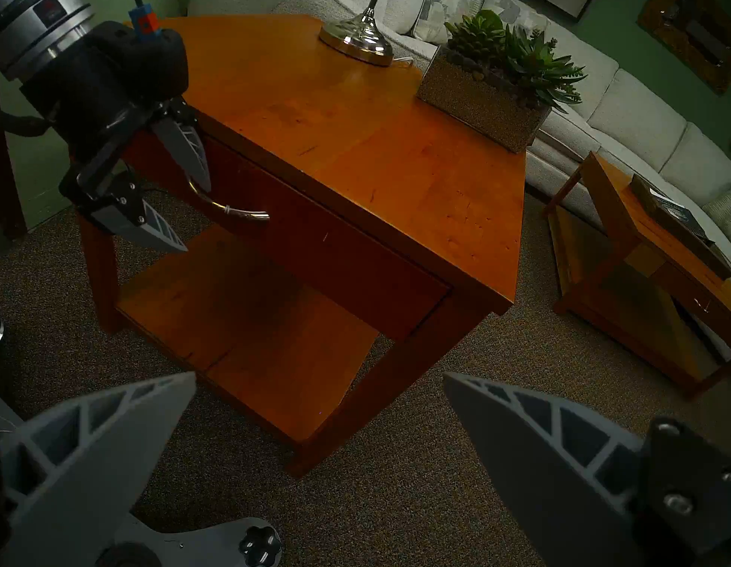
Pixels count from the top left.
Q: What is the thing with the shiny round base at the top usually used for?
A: Lighting a room
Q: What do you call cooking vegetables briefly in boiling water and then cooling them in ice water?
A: Blanching
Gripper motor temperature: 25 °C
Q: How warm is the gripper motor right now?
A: 25 °C
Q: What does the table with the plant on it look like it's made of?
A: It looks like it's made of reddish-brown wood.
Q: Camera distance of the point at 114,142?
A: 21.0cm
Q: How far does the camera sit from the point at 415,143?
A: 45.0cm
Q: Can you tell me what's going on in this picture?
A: A robot gripper is near the curved metal handle of a wooden side table's drawer in a carpeted living room, with a pale sofa and another wooden table in the background.
Q: Where along the depth axis is the shut drawer near 340,243, counting from the camera?
A: 33.4cm
Q: Please estimate how far the point at 114,142 lies from the shut drawer near 340,243.
A: 19.8cm
